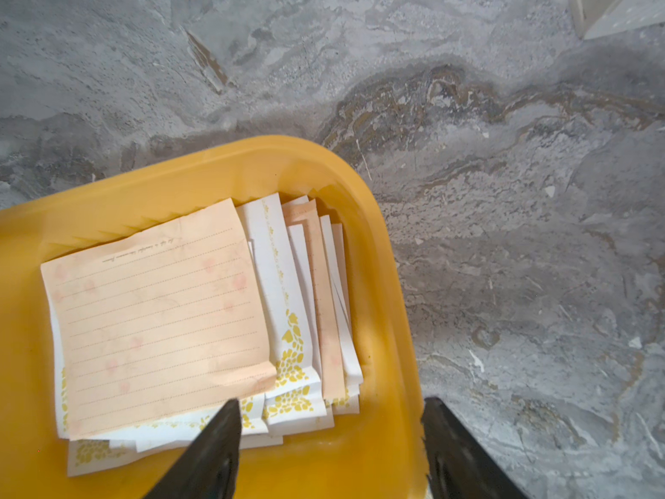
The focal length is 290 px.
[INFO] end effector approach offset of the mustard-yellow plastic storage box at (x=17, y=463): 1.1 in
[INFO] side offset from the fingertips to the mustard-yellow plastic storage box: 6.9 in to the left
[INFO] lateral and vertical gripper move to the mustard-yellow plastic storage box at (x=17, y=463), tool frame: 6.9 in to the left; 3.1 in down
